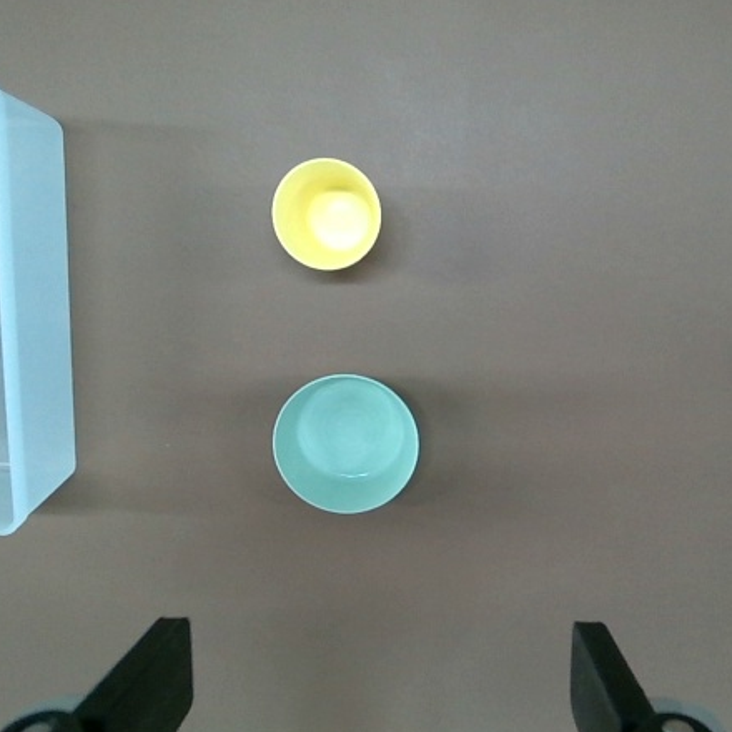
Estimate the distance between the camera and the pale mint-green bowl. (in m)
Answer:
0.579
Is the pale mint-green bowl more than 0.2 m in width? Answer yes or no.
Answer:
no
What is the Euclidean distance between the pale mint-green bowl near (345, 431) and the yellow cup near (326, 205) (m)?
Answer:
0.196
What's the z-distance of the yellow cup from the camera (m)?
Answer:
0.531
